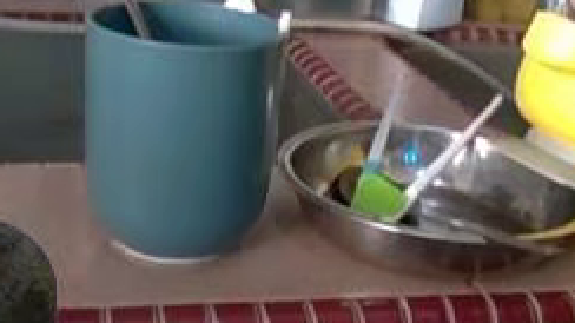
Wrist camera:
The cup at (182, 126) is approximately 7.5 cm in width.
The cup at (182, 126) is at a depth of 35.3 cm.
